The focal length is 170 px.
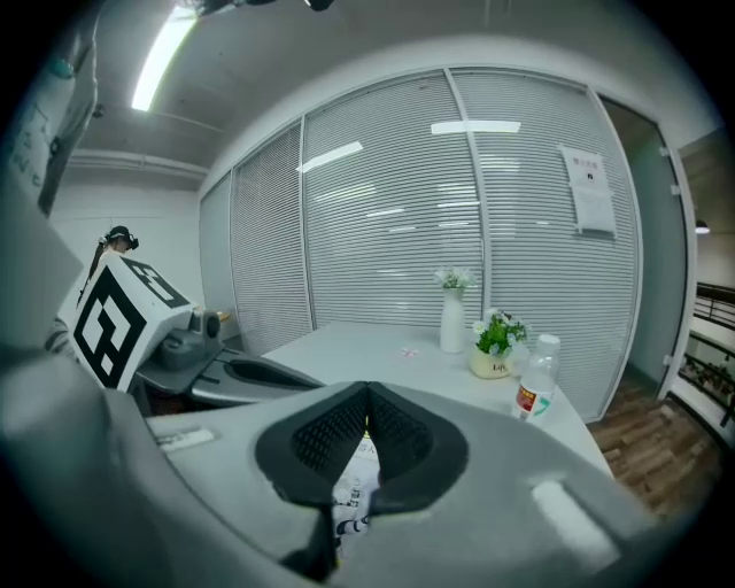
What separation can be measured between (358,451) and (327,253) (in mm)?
1042

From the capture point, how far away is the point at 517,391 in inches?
12.85

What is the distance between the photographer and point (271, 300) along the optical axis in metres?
1.354

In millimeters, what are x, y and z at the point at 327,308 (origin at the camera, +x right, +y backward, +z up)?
(-281, -1156, -108)

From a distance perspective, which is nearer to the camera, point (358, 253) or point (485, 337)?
point (485, 337)

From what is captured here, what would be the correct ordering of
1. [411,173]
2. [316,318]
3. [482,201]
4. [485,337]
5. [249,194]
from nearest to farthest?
[485,337]
[482,201]
[411,173]
[316,318]
[249,194]

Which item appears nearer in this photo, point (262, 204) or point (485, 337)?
point (485, 337)

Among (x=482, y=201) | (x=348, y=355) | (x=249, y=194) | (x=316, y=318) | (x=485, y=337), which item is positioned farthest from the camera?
(x=249, y=194)

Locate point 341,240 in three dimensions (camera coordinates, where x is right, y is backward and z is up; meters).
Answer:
(-0.171, -1.047, 0.324)

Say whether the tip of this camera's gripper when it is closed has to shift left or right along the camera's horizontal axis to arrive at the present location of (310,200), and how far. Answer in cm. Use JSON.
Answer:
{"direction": "left", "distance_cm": 40.1}

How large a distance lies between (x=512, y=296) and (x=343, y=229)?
1.021 m

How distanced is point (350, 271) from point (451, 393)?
2.760 ft

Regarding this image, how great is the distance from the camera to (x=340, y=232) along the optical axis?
1043mm

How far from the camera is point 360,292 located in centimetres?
104.9

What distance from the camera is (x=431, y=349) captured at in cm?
63.6

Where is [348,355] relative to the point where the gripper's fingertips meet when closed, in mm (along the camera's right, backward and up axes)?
(-71, -528, -187)

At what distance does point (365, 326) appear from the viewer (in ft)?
3.212

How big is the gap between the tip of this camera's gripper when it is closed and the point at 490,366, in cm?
47.5

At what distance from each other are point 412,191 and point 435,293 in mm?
570

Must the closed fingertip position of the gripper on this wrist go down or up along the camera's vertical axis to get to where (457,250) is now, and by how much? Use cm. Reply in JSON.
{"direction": "up", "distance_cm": 26.5}

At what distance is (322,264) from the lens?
112.4 cm

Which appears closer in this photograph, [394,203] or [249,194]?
[394,203]

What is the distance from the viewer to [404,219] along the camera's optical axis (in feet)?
2.921

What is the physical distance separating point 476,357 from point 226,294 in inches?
90.73

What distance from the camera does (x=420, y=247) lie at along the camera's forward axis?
88.2 centimetres

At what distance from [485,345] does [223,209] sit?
255.2 cm

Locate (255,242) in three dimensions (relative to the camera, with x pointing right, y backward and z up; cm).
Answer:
(-101.0, -135.0, 44.2)
